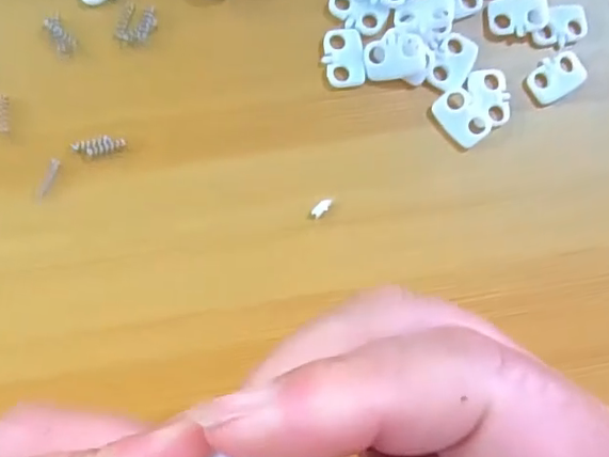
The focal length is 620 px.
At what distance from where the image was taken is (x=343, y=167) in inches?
7.60

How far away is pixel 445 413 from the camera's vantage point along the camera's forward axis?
3.53 inches

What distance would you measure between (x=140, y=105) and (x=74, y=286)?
0.058 m

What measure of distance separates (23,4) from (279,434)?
163 mm

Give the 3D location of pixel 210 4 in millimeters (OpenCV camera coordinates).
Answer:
(-29, -69, 193)

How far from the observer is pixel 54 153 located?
186 millimetres

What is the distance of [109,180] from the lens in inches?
7.31

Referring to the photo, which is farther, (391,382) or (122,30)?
(122,30)

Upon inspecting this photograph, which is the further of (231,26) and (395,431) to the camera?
(231,26)

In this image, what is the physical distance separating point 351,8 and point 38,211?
11.4cm

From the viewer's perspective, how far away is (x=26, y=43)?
18.9 cm

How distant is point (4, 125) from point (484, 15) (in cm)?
15.3

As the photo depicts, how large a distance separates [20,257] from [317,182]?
9.0 centimetres

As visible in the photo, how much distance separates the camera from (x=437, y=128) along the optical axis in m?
0.196

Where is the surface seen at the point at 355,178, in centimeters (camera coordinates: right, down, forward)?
(1.6, -1.5, 19.3)

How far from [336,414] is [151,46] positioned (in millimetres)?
142

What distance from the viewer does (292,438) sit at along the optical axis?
87 millimetres

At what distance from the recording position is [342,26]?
196 mm

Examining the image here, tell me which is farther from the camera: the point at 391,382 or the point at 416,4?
the point at 416,4

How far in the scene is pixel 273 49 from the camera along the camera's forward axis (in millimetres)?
195

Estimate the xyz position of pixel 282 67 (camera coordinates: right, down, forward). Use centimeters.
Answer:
(-0.7, -5.0, 19.5)
